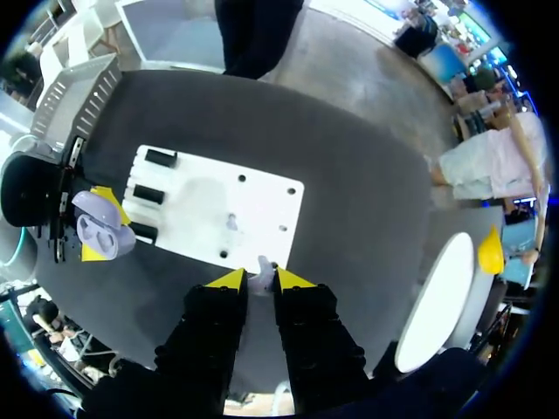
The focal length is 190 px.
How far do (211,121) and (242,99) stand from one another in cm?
7.1

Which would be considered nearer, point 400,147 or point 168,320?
point 168,320

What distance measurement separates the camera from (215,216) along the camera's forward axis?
273mm

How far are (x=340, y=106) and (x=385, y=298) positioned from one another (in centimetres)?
123.7

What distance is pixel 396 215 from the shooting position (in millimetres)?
324

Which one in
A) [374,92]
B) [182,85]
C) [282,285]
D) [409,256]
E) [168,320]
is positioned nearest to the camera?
[282,285]

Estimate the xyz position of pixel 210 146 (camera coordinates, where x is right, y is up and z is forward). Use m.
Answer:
(-0.096, 0.094, 0.282)

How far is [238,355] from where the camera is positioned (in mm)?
264

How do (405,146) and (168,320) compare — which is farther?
(405,146)

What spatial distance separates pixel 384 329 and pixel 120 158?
681mm

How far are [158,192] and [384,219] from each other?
1.344 ft

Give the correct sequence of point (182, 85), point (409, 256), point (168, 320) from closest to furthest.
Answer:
point (168, 320), point (182, 85), point (409, 256)

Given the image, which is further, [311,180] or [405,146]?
[405,146]

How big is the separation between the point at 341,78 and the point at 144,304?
1696mm

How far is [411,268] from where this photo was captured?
0.324 m

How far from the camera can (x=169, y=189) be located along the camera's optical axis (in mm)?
265

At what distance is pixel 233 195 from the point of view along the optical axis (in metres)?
0.279

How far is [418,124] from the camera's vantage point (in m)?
1.234

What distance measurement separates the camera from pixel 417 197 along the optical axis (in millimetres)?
336

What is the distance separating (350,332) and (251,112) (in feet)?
1.570

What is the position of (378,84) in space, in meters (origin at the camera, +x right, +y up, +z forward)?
(1.003, 1.093, 1.201)

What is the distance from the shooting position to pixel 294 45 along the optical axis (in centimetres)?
111.4

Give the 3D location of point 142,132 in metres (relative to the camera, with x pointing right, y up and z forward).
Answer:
(-0.231, 0.132, 0.264)
